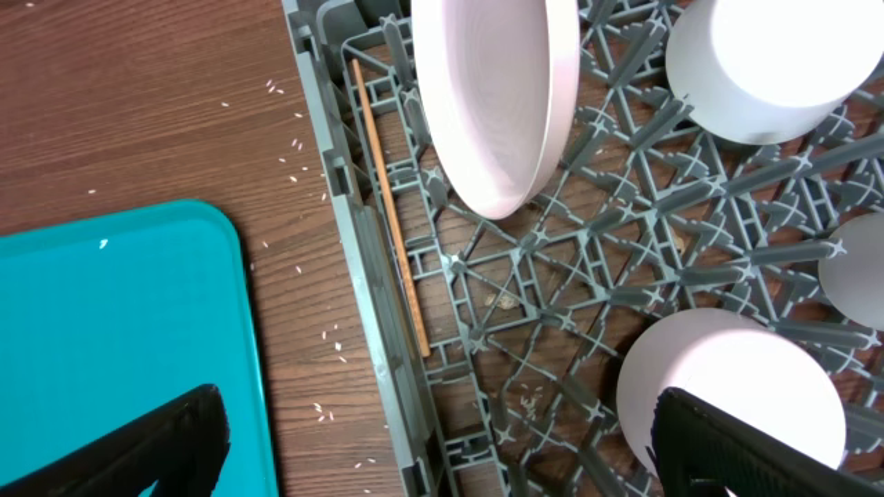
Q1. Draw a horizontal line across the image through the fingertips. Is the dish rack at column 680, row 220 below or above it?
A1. above

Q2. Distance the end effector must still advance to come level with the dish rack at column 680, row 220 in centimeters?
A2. 23.8 cm

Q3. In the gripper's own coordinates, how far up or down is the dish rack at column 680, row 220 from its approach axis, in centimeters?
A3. 4.8 cm down

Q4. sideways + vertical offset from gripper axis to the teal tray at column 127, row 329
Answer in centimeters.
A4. 26.3 cm left, then 14.7 cm down

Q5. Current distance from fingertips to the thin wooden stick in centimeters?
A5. 32.4 cm

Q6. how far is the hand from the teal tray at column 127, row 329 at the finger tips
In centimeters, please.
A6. 38.3 cm

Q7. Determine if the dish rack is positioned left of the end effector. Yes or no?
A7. no

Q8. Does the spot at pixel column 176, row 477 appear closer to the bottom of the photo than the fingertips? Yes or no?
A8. yes

